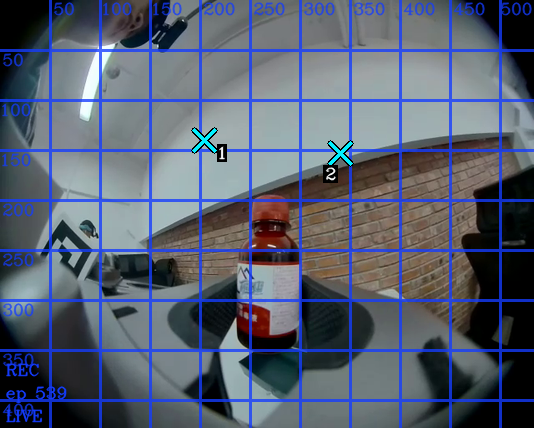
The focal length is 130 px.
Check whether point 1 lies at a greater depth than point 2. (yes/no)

yes

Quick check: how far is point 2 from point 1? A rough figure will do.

46 in

